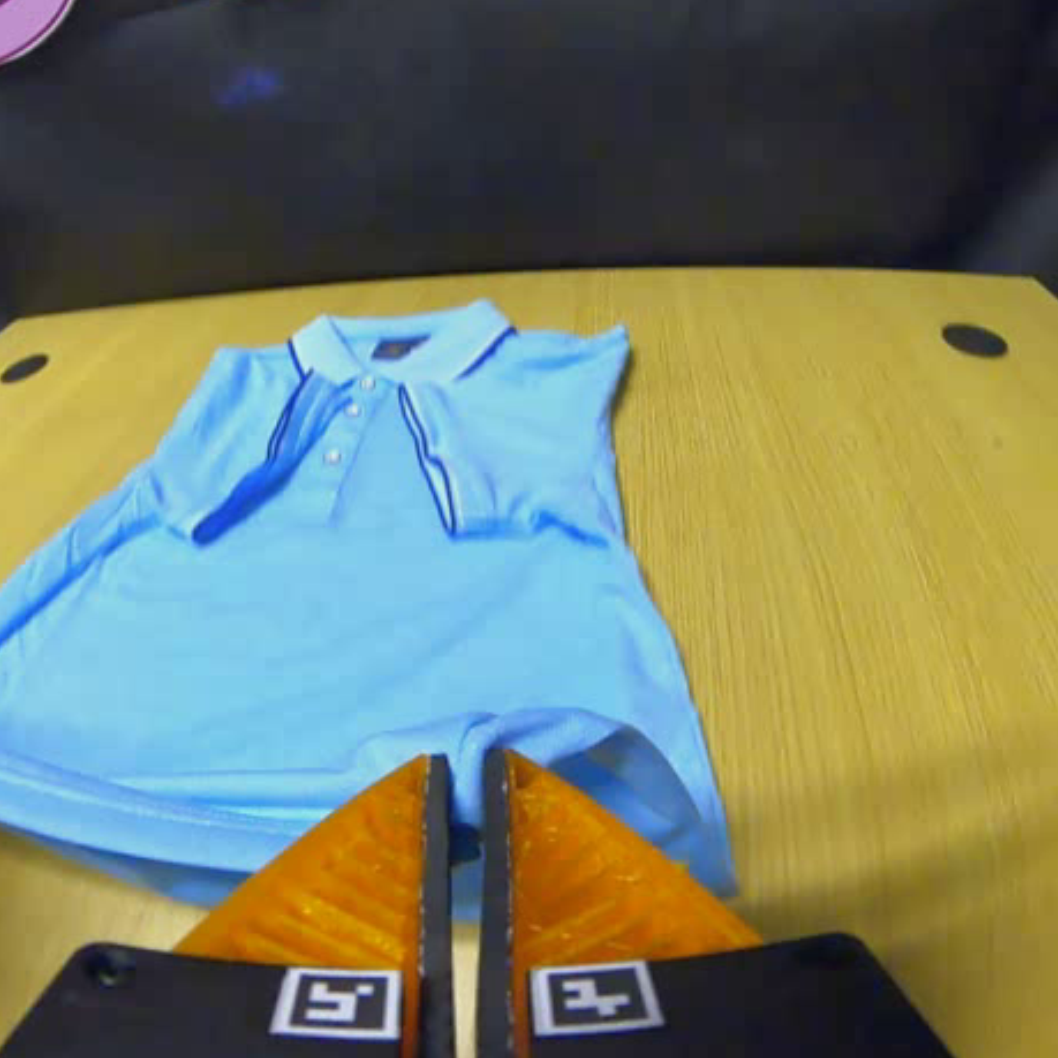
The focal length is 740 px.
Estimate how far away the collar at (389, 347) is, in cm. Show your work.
Real size ≈ 15.9 cm
Edges: (297, 357), (505, 336)
Size in pixels = √((505 − 297)² + (357 − 336)²) = 209 px
Distance from the camera = focal length × real size ÷ size in pixels = 740 × 15.9 ÷ 209 = 56.3 cm
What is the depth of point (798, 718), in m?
0.243
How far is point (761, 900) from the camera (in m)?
0.184
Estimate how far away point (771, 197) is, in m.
0.570
